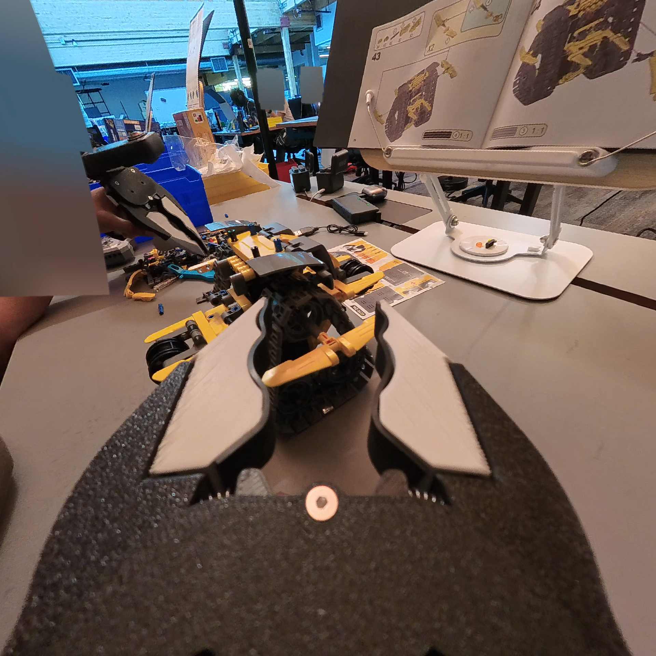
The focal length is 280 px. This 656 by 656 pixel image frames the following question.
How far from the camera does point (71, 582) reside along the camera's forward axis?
0.149ft

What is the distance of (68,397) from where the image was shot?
0.275 m

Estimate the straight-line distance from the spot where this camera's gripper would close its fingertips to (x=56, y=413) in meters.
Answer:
0.296

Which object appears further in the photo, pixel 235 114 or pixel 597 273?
pixel 235 114

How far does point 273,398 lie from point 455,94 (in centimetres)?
32.9

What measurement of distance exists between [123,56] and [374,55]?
7.398 metres

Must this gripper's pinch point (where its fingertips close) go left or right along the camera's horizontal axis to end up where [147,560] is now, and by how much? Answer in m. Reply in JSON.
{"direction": "left", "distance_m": 0.029}

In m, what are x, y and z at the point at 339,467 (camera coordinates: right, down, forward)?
(0.008, 0.098, 0.193)

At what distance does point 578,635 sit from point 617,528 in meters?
0.180

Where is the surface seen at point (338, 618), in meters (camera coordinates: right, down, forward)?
(0.001, 0.041, 0.039)

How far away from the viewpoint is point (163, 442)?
0.218ft

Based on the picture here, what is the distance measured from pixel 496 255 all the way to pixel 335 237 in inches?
10.28

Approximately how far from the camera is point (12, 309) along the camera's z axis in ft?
1.181

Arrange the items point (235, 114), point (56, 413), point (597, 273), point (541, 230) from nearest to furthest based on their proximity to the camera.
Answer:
point (56, 413)
point (597, 273)
point (541, 230)
point (235, 114)

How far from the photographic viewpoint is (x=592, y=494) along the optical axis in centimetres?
16.4

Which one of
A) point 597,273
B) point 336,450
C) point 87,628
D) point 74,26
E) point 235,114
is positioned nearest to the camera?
point 87,628

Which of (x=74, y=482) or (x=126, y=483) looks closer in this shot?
(x=126, y=483)

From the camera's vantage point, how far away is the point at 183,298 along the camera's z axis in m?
0.398

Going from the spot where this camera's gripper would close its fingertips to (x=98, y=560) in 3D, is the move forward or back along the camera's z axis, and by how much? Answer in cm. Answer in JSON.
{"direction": "back", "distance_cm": 10.5}

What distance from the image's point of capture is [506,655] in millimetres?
37

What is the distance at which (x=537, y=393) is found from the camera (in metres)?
0.219

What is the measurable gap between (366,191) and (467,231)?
11.10 inches

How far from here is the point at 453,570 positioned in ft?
0.144

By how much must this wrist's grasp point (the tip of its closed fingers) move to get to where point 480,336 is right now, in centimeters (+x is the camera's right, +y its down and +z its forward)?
(15.2, 2.2, 12.2)

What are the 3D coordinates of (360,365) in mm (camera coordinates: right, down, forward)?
(27, 31, 227)

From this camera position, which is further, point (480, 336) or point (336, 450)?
point (480, 336)

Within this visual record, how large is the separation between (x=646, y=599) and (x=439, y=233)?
1.433ft
